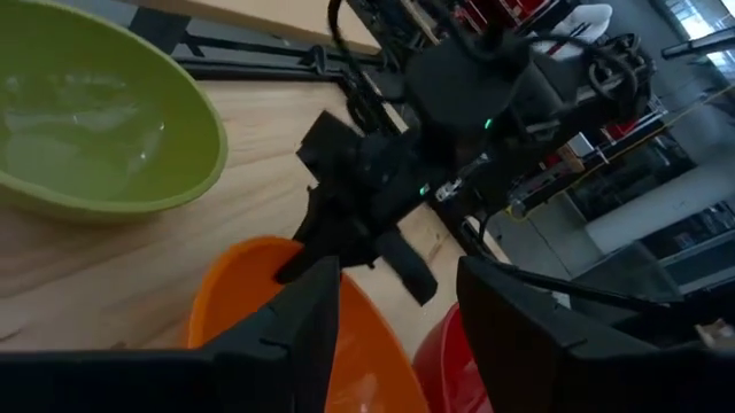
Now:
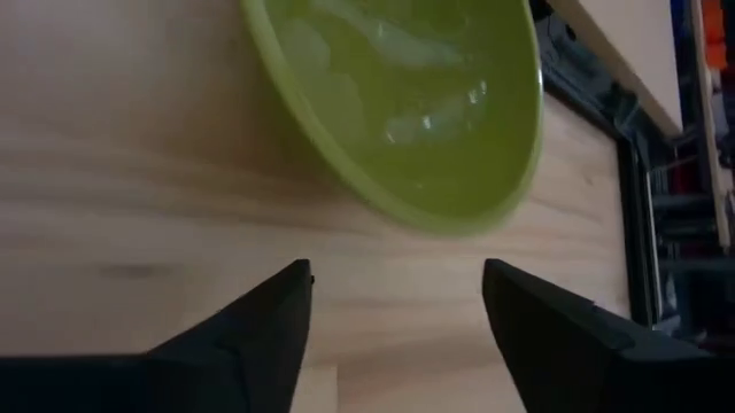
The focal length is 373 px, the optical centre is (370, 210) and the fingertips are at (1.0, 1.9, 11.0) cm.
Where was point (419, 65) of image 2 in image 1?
[113, 126]
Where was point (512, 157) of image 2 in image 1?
[211, 143]
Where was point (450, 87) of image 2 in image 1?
[143, 128]
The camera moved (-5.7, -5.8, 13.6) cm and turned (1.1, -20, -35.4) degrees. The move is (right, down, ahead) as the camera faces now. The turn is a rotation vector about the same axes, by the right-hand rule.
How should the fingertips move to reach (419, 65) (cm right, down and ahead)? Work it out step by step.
Same point in image 1: (113, 126)
Lens distortion: small
Without the rotation = (113, 126) rotated by (-1.1, 20, 35.4) degrees = (344, 63)
Disparity in x = 344 − 419 = -75 px
Pixels from centre = 344 − 370 = -26 px
Depth = (focal length × move right − pixels from centre × move ahead) ÷ disparity = (373 × (-5.7) − (-26) × 13.6) ÷ (-75) = (-2126.1 − (-353.6)) ÷ (-75) = -1772.5 ÷ (-75) = 23.6 cm
Right of the camera = (x − centre x) × depth ÷ focal length = (419 − 370) × 23.6 ÷ 373 = 3.1 cm
Down from the camera = (y − centre y) × depth ÷ focal length = (65 − 210) × 23.6 ÷ 373 = -9.2 cm
From the fingertips = (right, down, depth) − fingertips = (3.1, -9.2, 23.6) − (1.0, 1.9, 11.0) = (2.1, -11.1, 12.6) cm
Between the fingers? no
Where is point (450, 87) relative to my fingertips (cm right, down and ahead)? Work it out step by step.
Same point in image 1: (143, 128)
Lens distortion: small
Without the rotation = (143, 128) rotated by (-1.1, 20, 35.4) degrees = (363, 76)
Disparity in x = 363 − 450 = -87 px
Pixels from centre = 363 − 370 = -7 px
Depth = (focal length × move right − pixels from centre × move ahead) ÷ disparity = (373 × (-5.7) − (-7) × 13.6) ÷ (-87) = (-2126.1 − (-95.2)) ÷ (-87) = -2030.9 ÷ (-87) = 23.3 cm
Right of the camera = (x − centre x) × depth ÷ focal length = (450 − 370) × 23.3 ÷ 373 = 5.0 cm
Down from the camera = (y − centre y) × depth ÷ focal length = (87 − 210) × 23.3 ÷ 373 = -7.7 cm
From the fingertips = (right, down, depth) − fingertips = (5.0, -7.7, 23.3) − (1.0, 1.9, 11.0) = (4.0, -9.6, 12.3) cm
Between the fingers? no
